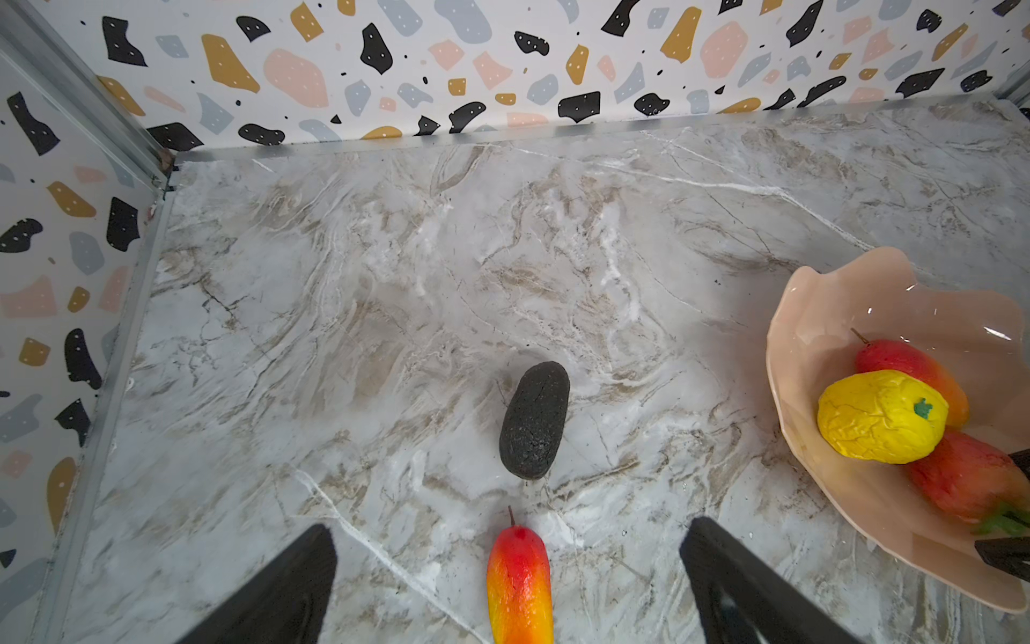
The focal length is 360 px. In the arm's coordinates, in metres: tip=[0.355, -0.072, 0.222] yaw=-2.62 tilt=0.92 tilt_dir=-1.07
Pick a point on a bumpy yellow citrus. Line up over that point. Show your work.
Bumpy yellow citrus: pixel (881, 410)
Going straight down, the gripper lands at: (497, 531)
Gap right in the image ≈ 0.287 m
Gap up in the image ≈ 0.075 m
Image right, in the arm's axes = (cos(yaw), sin(yaw)) = (cos(-2.62), sin(-2.62)) = (-0.867, -0.498)
Image up, in the arm's axes = (-sin(yaw), cos(yaw)) = (0.498, -0.867)
Move = gap right × image right + gap up × image up = 0.287 × (-0.867, -0.498) + 0.075 × (0.498, -0.867) = (-0.211, -0.208) m
Target = tip + move = (0.355, -0.072) + (-0.211, -0.208) = (0.144, -0.280) m
Distance to move = √((-0.211)² + (-0.208)²) = 0.296 m
Lined up before the move (within 0.02 m)? 0.296 ≥ 0.02, so no
